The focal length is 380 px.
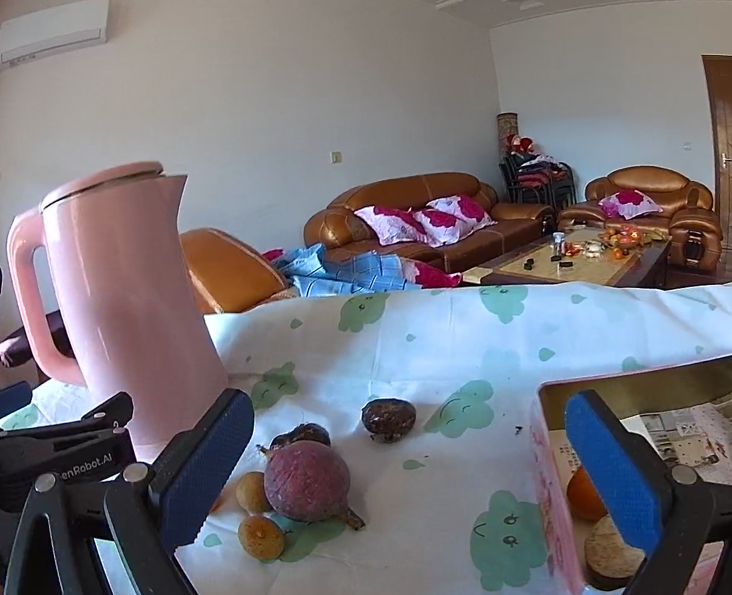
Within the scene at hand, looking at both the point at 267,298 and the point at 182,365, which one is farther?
the point at 267,298

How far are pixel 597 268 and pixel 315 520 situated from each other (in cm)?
165.8

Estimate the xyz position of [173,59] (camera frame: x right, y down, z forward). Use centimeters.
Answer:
(-135.1, -155.4, 190.7)

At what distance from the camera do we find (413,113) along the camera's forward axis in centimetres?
326.3

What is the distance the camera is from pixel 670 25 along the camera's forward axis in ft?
7.079

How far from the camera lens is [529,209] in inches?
127.18

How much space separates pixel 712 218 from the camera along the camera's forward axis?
2.071 m

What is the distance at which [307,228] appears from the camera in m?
2.724

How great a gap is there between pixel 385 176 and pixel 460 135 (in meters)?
1.201

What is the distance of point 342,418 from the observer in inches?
11.62

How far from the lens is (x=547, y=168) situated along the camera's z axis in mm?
3517

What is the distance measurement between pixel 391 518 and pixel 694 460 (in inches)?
7.80

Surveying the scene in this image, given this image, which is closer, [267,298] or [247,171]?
[267,298]

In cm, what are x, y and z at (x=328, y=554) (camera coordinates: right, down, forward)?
(-2.5, 14.1, 17.1)

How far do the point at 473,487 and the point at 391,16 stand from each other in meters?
3.913

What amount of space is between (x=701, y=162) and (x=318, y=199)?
383.3 centimetres

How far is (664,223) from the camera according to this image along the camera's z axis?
2345 mm

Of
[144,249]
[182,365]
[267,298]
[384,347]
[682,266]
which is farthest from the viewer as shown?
[682,266]

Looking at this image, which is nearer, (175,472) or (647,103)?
(175,472)

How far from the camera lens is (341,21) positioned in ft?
8.561

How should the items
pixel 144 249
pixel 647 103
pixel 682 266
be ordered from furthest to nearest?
pixel 647 103
pixel 682 266
pixel 144 249

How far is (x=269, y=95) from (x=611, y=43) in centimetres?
365.6

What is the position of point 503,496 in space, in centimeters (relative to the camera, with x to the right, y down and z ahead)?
(7.8, 11.9, 19.0)
